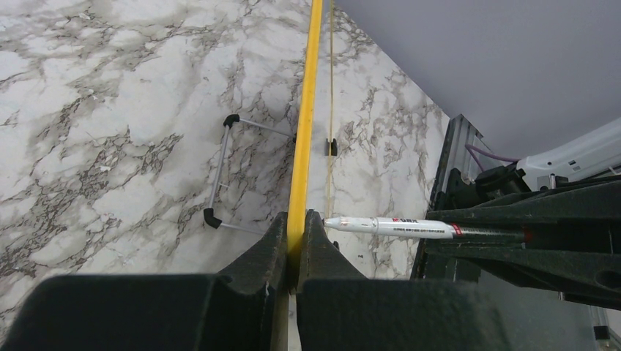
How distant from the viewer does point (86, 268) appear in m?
0.273

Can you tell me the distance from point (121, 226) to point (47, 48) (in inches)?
8.41

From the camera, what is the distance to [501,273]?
195mm

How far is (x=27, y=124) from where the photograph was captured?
0.296 m

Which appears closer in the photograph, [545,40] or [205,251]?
[205,251]

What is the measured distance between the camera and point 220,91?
0.438 m

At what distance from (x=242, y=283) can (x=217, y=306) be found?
34 mm

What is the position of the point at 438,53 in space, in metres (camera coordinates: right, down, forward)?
(0.296, -0.301, 0.749)

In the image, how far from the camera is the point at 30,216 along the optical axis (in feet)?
0.880

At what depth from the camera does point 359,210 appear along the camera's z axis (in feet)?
1.591

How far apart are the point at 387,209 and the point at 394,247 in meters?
0.064

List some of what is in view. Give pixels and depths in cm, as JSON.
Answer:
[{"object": "marker", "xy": [388, 227], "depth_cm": 17.0}]

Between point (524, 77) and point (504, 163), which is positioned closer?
point (524, 77)

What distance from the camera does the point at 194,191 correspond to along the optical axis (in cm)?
35.6

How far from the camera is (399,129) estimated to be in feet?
2.127

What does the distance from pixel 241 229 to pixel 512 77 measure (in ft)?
2.310

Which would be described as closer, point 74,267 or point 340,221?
point 340,221

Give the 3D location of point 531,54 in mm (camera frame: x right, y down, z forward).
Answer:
(467, -268, 672)
